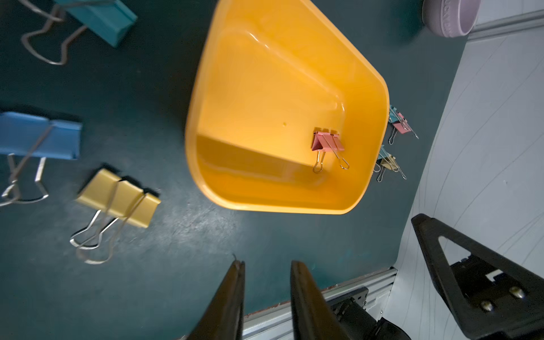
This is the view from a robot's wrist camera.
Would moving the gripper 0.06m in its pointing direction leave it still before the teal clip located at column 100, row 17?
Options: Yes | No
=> Yes
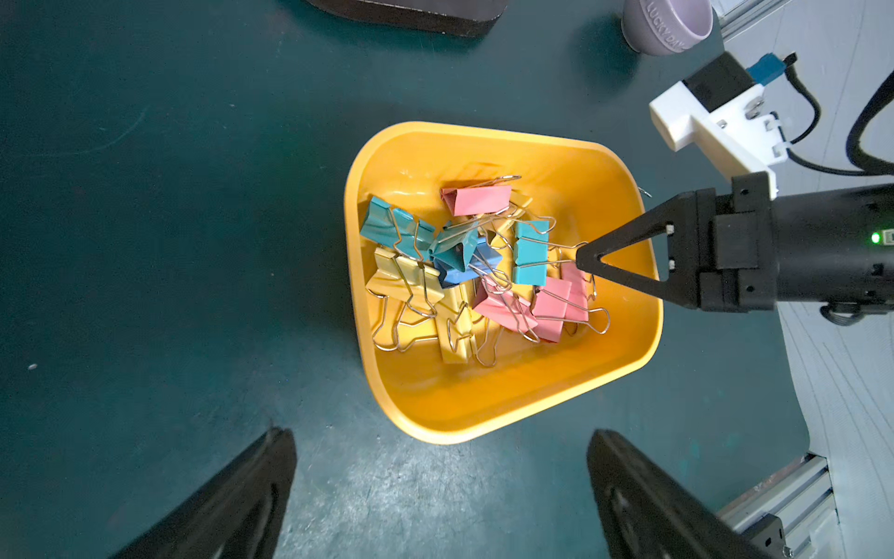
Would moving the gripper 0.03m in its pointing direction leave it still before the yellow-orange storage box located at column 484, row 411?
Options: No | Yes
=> Yes
